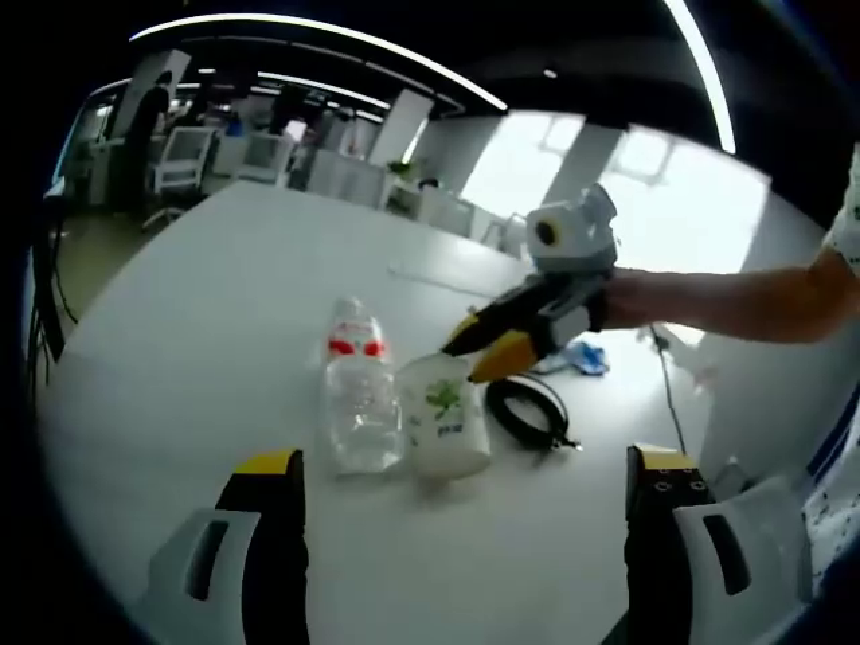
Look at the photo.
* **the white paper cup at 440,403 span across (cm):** 5
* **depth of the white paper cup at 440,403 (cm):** 19
